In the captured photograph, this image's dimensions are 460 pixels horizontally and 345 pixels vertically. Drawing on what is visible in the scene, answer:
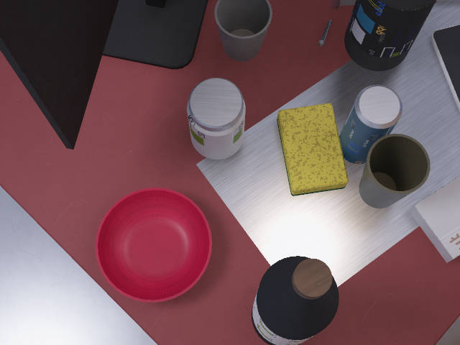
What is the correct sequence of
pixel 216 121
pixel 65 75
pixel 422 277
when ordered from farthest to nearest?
pixel 422 277
pixel 216 121
pixel 65 75

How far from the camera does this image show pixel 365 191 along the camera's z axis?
2.705 feet

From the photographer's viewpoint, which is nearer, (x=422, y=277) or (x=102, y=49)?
(x=102, y=49)

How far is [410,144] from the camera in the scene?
78.1 cm

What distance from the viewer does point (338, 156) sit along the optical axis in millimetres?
851

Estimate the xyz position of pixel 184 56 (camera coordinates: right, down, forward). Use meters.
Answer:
(-0.061, -0.154, 0.911)

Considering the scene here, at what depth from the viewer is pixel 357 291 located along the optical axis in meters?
0.830

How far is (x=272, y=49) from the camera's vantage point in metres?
0.926

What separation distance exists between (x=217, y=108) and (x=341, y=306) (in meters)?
0.280

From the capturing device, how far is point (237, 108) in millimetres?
780

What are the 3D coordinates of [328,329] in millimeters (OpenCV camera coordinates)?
(117, 187, 816)

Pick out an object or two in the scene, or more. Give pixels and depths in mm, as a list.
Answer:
- cup [243,24]: 922 mm
- sponge [312,149]: 854 mm

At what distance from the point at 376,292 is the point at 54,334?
830 mm

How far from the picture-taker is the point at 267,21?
2.813 ft

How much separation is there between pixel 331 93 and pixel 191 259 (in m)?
0.287

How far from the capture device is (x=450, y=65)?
91.1 centimetres

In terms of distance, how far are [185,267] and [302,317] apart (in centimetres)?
25.6

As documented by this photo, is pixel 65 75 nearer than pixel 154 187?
Yes
